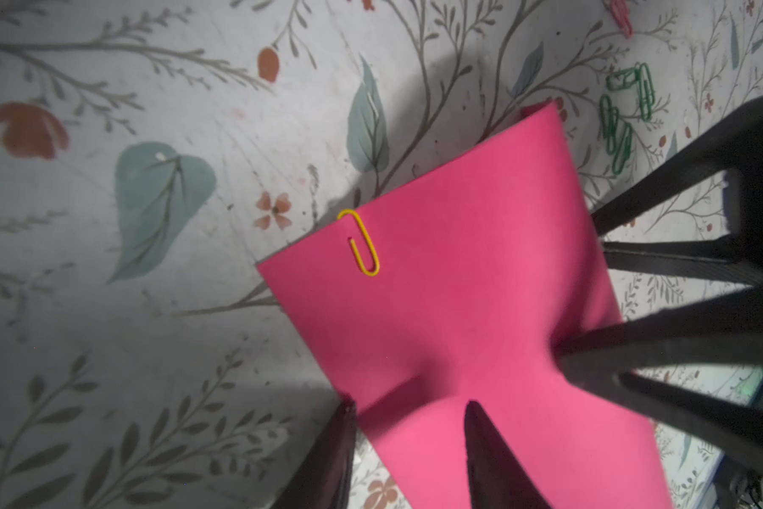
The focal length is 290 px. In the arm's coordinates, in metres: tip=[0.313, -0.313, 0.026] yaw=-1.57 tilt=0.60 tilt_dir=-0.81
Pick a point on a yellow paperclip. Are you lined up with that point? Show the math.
Yellow paperclip: at (371, 272)
Spot straight below the gripper: (399, 405)
Gap right in the image: about -0.010 m
Gap up in the image: about 0.045 m
Image right, in the arm's axes = (cos(yaw), sin(yaw)) = (cos(-1.57), sin(-1.57)) = (0.001, -1.000)
Image up, in the arm's axes = (-sin(yaw), cos(yaw)) = (1.000, 0.001)
Move = gap right * image right + gap up * image up = -0.010 * (0.001, -1.000) + 0.045 * (1.000, 0.001) = (0.045, 0.010) m
Target = tip + move = (0.313, -0.313) + (0.045, 0.010) = (0.358, -0.303) m
Distance to move = sqrt(0.045^2 + 0.010^2) = 0.046 m
Lined up (within 0.02 m)? 0.046 >= 0.02, so no
